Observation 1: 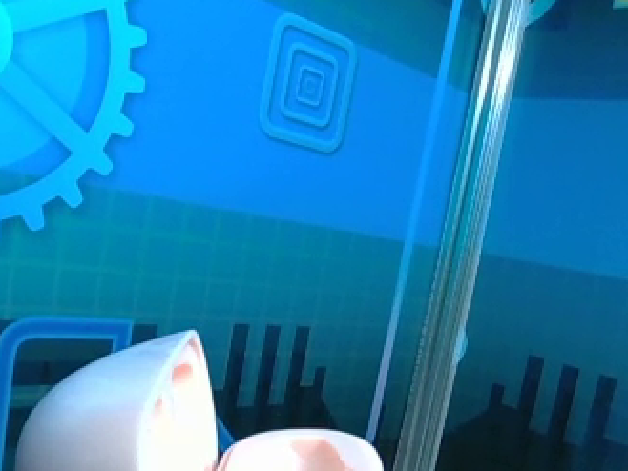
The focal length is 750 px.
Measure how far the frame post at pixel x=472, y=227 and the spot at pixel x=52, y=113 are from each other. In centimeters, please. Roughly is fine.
Approx. 53 cm.
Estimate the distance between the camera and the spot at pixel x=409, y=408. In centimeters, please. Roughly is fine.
Approx. 94 cm.
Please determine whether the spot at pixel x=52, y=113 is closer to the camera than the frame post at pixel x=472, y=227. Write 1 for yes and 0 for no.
1
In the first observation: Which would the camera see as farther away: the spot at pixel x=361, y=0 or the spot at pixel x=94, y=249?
The spot at pixel x=361, y=0.
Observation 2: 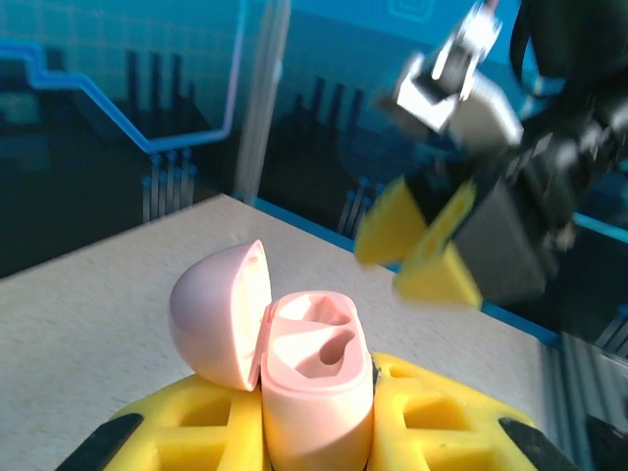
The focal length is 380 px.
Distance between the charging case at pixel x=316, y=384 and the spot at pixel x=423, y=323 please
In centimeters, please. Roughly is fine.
Approx. 61 cm.
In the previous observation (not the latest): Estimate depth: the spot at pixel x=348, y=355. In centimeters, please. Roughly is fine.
Approx. 85 cm.
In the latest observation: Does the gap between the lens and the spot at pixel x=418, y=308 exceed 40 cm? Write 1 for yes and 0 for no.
1
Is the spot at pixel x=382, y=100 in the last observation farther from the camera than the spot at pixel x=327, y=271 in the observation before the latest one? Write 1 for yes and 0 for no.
0
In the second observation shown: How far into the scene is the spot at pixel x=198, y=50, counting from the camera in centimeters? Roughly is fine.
Approx. 65 cm.
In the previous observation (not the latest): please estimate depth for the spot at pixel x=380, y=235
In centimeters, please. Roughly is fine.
Approx. 86 cm.
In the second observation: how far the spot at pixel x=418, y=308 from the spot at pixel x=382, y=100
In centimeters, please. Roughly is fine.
Approx. 52 cm.
